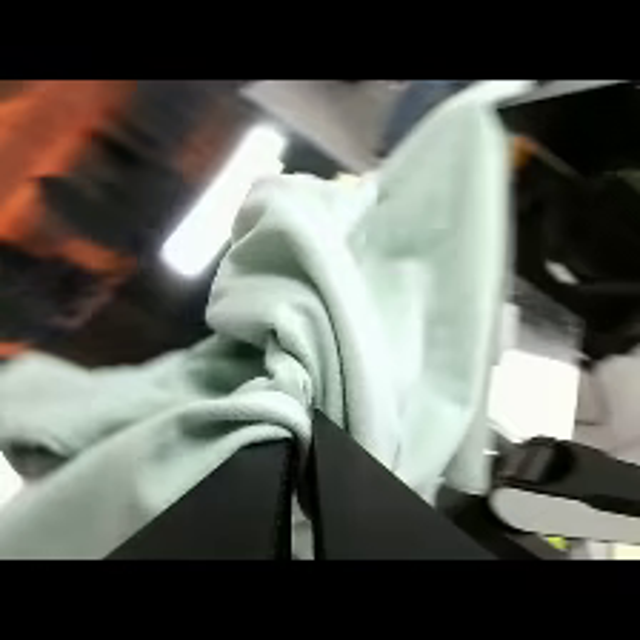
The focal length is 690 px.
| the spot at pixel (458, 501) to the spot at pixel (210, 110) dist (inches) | 25.5 |
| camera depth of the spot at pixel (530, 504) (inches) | 26.3 |
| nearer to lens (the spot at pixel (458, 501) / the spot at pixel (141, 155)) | spot at pixel (458, 501) |
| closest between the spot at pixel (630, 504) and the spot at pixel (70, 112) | spot at pixel (630, 504) |
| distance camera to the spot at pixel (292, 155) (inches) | 40.7 |
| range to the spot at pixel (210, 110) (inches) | 39.6 |
